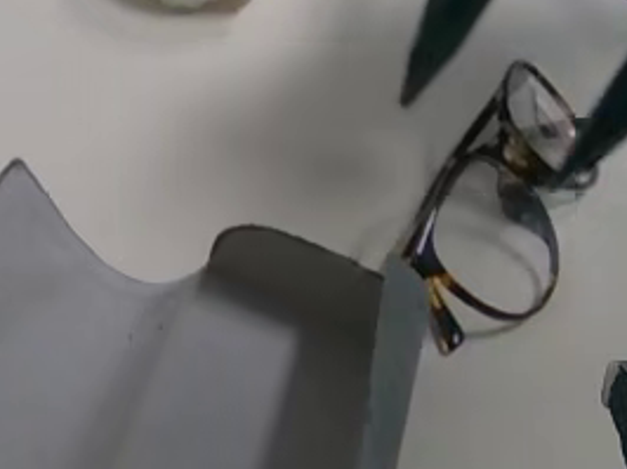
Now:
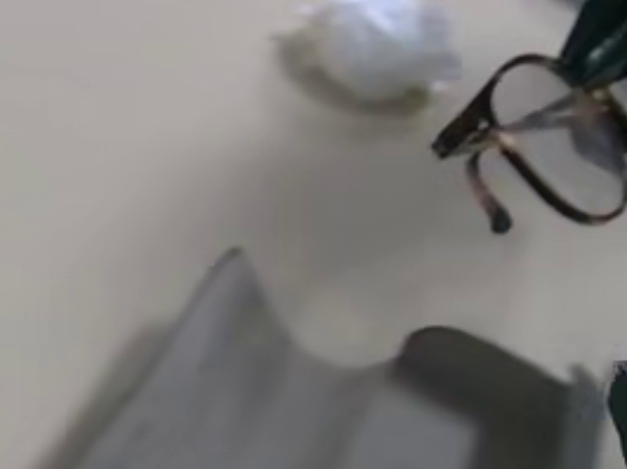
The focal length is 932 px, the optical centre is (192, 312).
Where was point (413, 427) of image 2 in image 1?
[223, 337]
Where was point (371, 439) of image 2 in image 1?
[177, 353]
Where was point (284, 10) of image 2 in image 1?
out of view
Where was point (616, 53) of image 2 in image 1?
moved
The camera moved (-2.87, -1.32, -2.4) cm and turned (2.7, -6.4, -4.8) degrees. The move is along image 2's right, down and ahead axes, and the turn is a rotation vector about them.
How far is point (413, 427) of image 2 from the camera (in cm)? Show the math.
Same point in image 1: (223, 337)
Lens distortion: small
Without the rotation = (223, 337) rotated by (-2.7, 6.4, 4.8) degrees = (324, 388)
Parallax in x = 324 − 413 = -89 px
Pixels from centre = 324 − 192 = 132 px
Depth = (focal length × move right − pixels from centre × move ahead) ÷ parallax = (932 × (-2.87) − 132 × (-2.4)) ÷ (-89) = (-2674.84 − (-316.8)) ÷ (-89) = -2358.04 ÷ (-89) = 26.5 cm
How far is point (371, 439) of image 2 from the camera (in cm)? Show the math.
Same point in image 1: (177, 353)
Lens distortion: small
Without the rotation = (177, 353) rotated by (-2.7, 6.4, 4.8) degrees = (276, 400)
Parallax in x = 276 − 371 = -95 px
Pixels from centre = 276 − 192 = 84 px
Depth = (focal length × move right − pixels from centre × move ahead) ÷ parallax = (932 × (-2.87) − 84 × (-2.4)) ÷ (-95) = (-2674.84 − (-201.6)) ÷ (-95) = -2473.24 ÷ (-95) = 26.0 cm
